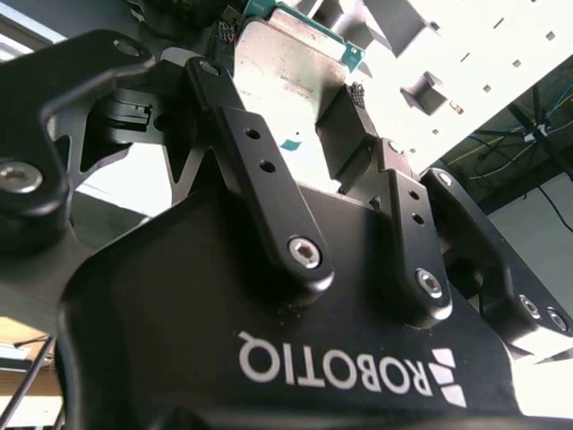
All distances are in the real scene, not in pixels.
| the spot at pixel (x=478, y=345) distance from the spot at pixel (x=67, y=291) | 9.2 cm |
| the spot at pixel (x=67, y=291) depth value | 6.1 cm |
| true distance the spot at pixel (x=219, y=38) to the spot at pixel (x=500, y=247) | 12.9 cm |
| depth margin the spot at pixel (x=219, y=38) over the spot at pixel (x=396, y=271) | 5.9 cm |
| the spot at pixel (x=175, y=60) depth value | 12.5 cm |
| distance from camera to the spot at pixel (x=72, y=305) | 5.8 cm |
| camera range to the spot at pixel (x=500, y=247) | 11.2 cm |
